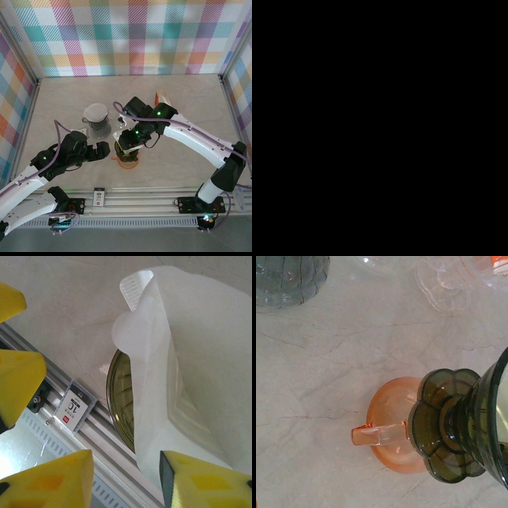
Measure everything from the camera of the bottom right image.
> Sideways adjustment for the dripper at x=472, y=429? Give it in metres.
Best guess: 0.052m right.
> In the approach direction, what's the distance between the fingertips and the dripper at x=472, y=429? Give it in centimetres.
That'd be 6.9cm.
